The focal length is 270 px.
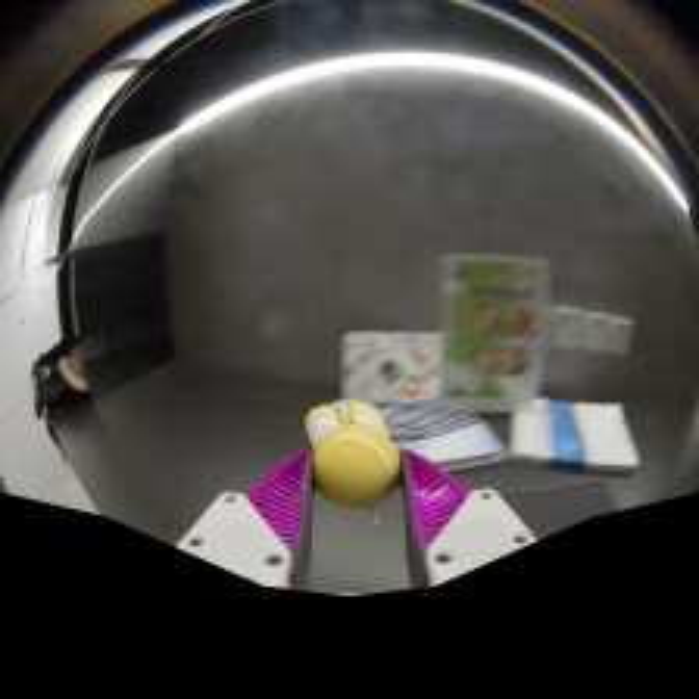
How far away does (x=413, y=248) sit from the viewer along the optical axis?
21.91 inches

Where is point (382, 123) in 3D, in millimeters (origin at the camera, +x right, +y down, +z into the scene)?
(78, -546, 485)

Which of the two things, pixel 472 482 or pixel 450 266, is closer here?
pixel 472 482

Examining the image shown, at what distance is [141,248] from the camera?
2.190 ft

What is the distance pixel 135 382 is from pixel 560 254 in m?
1.233

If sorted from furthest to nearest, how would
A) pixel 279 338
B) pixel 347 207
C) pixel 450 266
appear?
pixel 279 338 → pixel 347 207 → pixel 450 266

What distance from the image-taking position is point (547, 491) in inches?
10.94

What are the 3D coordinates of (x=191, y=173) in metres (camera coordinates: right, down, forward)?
(-0.549, -0.609, 0.672)

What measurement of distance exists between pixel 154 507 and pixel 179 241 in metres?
0.831

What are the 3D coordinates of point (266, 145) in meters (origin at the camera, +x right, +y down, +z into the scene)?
(-0.234, -0.573, 0.580)

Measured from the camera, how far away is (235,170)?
62.7 cm

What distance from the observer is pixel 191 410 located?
1.800ft

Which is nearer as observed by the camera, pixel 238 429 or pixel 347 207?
pixel 238 429

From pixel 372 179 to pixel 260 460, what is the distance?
2.029 ft

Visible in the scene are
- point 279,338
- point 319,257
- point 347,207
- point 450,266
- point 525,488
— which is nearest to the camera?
point 525,488

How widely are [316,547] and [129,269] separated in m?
0.920

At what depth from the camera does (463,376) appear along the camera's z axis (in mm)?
524

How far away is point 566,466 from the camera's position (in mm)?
312

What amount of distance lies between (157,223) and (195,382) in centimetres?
59.3

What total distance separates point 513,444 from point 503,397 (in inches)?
5.03

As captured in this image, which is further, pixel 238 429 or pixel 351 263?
pixel 351 263

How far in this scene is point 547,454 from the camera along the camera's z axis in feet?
1.100

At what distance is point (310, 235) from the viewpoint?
0.618 metres
